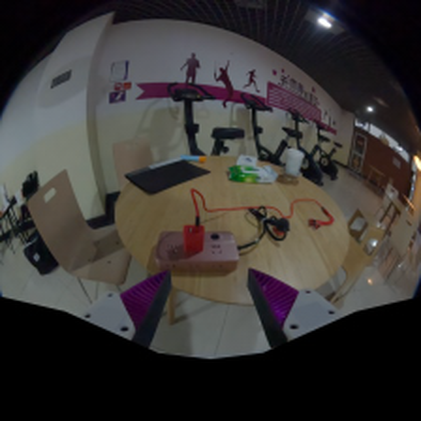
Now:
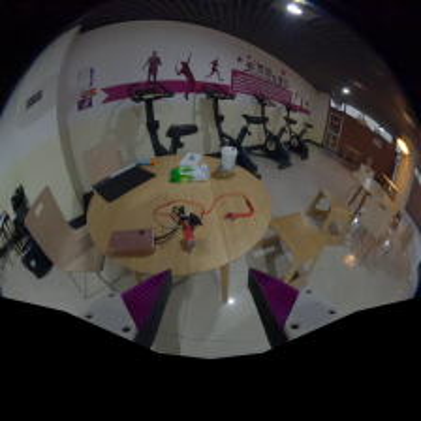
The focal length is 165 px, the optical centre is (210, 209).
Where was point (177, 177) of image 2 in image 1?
[240, 176]
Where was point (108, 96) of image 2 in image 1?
[143, 93]
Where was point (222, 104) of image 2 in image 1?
[259, 115]
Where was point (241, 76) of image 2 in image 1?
[276, 89]
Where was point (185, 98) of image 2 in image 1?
[222, 106]
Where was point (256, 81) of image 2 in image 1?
[290, 96]
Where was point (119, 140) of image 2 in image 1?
[152, 141]
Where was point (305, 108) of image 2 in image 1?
[332, 127]
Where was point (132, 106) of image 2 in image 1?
[168, 107]
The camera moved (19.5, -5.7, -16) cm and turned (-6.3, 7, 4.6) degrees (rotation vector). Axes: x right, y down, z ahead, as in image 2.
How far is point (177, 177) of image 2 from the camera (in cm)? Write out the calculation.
Match in image 1: (240, 176)
Lens distortion: small
With the camera's turn undone = (240, 176) rotated by (6.3, -7, -4.6) degrees = (217, 156)
Shift in x = 217 - 177 = 40 px
Pixels from centre = 217 - 210 = 7 px
Depth = (focal length * move right - pixels from centre * move ahead) / shift = (165 * 19.5 - 7 * (-16)) / 40 = (3217.5 - (-112)) / 40 = 3329.5 / 40 = 83.2 cm
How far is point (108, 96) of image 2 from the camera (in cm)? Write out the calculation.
Match in image 1: (143, 93)
Lens distortion: too large to triangulate
Depth: about 135.4 cm
